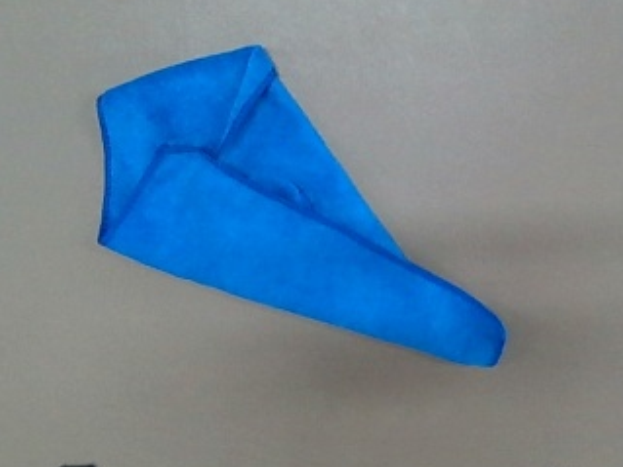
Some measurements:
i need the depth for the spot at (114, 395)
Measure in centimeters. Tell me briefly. Estimated at 60.1 centimetres.
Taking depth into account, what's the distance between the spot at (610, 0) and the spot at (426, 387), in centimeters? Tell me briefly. Best guess: 31.6 centimetres.
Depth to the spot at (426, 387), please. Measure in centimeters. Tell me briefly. Close to 57.8 centimetres.
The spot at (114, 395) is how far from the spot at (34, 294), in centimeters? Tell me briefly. Looks like 9.8 centimetres.
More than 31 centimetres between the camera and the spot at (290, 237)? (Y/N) Y
